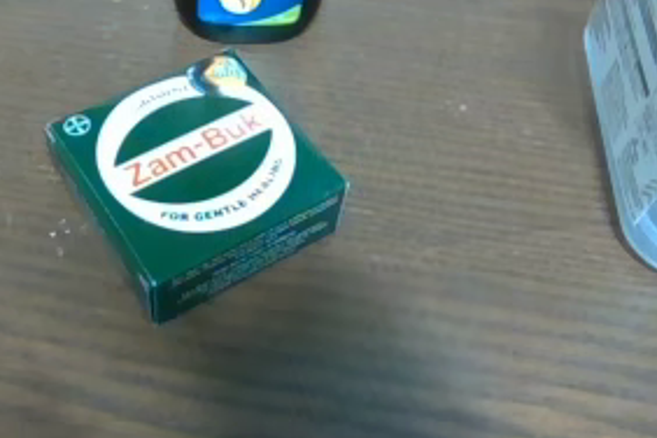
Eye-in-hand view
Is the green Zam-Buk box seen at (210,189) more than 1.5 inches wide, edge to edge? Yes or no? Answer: yes
